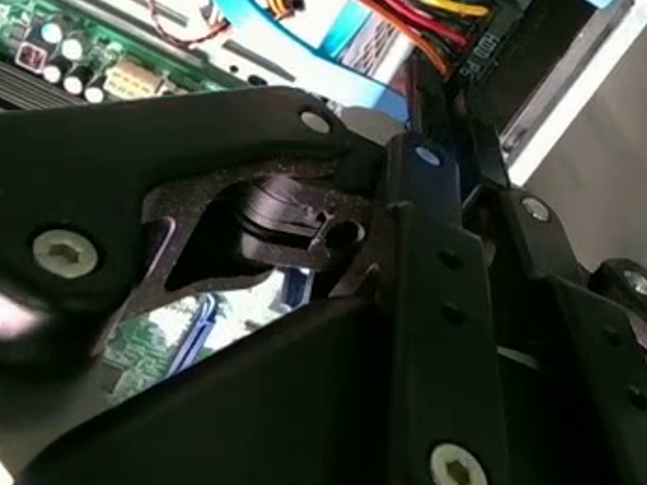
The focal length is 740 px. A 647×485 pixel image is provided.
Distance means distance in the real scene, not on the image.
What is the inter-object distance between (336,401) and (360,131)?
6.0cm

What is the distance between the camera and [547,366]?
3.71 inches

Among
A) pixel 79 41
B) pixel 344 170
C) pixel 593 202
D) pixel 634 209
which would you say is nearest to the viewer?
pixel 344 170

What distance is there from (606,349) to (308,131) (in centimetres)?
5.1

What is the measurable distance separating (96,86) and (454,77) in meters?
0.195

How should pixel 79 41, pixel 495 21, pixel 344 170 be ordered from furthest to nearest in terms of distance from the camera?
pixel 79 41
pixel 495 21
pixel 344 170

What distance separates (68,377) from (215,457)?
0.058 ft

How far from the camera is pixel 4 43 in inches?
11.99

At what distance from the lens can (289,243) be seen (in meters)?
0.113

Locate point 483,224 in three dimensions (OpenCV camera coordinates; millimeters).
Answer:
(28, -3, 126)

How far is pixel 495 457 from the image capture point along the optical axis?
69 mm

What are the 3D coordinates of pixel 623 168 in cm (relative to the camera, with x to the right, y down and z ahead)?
(10.1, -2.5, 24.0)

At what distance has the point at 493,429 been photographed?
72 millimetres

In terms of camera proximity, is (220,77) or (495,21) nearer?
(495,21)

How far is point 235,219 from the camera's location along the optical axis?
0.110 meters

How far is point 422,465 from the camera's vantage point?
66mm

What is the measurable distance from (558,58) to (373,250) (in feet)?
0.263

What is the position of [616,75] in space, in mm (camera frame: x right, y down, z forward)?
(112, -64, 270)

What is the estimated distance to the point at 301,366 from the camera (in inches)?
3.17

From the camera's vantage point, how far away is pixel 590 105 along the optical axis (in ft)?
0.924

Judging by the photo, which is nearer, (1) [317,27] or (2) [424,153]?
(2) [424,153]
